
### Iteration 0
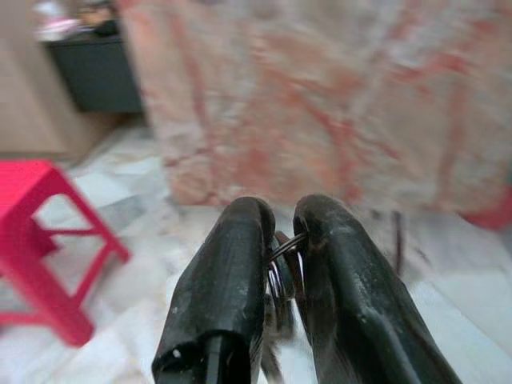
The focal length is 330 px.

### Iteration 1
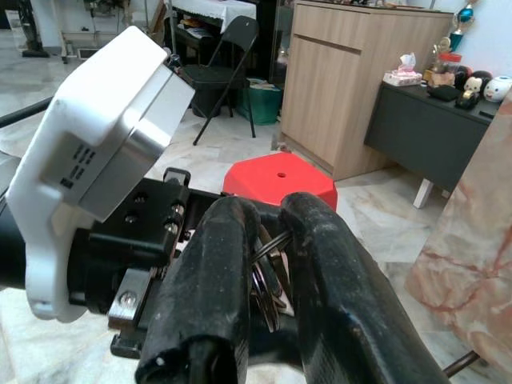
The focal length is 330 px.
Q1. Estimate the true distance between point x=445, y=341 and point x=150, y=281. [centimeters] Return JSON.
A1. {"value_cm": 111.3}

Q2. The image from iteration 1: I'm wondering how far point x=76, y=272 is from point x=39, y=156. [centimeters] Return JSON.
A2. {"value_cm": 5.3}

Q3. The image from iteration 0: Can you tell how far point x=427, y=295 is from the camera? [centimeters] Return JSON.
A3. {"value_cm": 88.1}

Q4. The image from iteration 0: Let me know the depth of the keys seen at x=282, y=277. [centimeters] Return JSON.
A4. {"value_cm": 8.2}

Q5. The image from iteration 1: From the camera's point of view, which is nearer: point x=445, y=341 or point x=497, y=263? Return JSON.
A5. {"value": "point x=497, y=263"}

